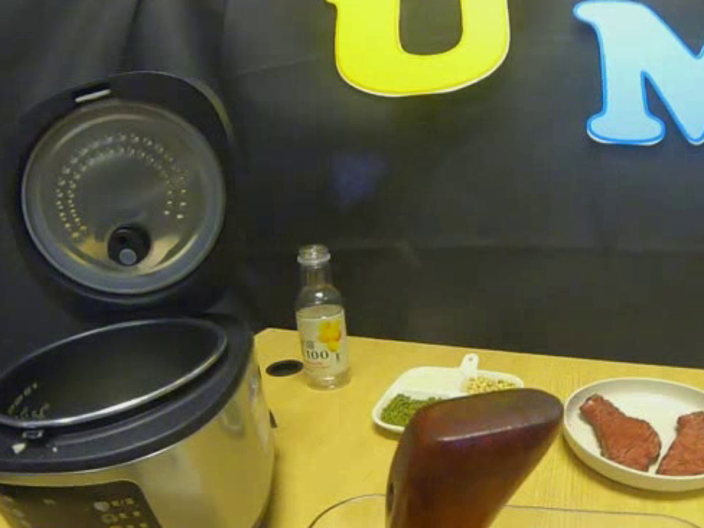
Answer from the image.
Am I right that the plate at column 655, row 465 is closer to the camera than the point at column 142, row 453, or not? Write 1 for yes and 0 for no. 0
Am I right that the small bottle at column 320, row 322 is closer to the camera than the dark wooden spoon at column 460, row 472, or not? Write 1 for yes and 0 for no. 0
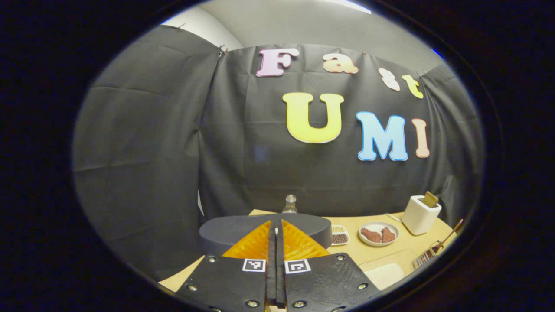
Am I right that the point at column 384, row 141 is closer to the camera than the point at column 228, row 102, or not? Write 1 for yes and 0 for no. 1
